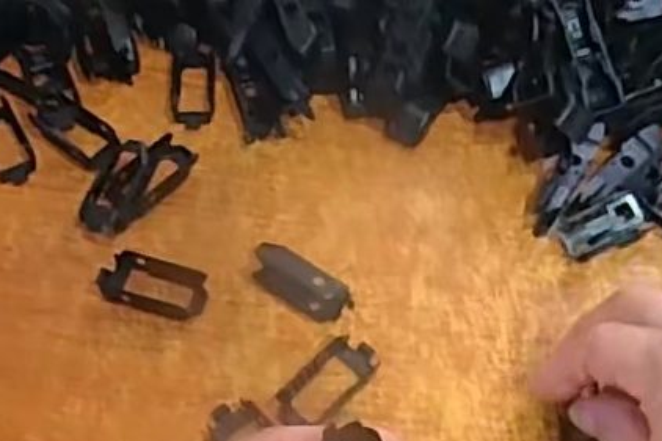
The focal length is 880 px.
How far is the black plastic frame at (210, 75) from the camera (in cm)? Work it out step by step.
Opposite edges: (193, 50), (191, 129)
True span: about 4.2 cm
Span in pixels = sqrt((193 - 191)^2 + (129 - 50)^2) = 79 px
Distance from the camera = focal length * true span / span in pixels = 880 * 4.2 / 79 = 46.8 cm
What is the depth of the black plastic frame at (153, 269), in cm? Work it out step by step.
Opposite edges: (99, 269), (207, 301)
True span: about 5.2 cm
Span in pixels = sqrt((207 - 99)^2 + (301 - 269)^2) = 113 px
Distance from the camera = focal length * true span / span in pixels = 880 * 5.2 / 113 = 40.5 cm
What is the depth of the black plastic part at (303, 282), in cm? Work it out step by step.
Opposite edges: (255, 248), (352, 308)
True span: about 5.2 cm
Span in pixels = sqrt((352 - 255)^2 + (308 - 248)^2) = 114 px
Distance from the camera = focal length * true span / span in pixels = 880 * 5.2 / 114 = 40.1 cm
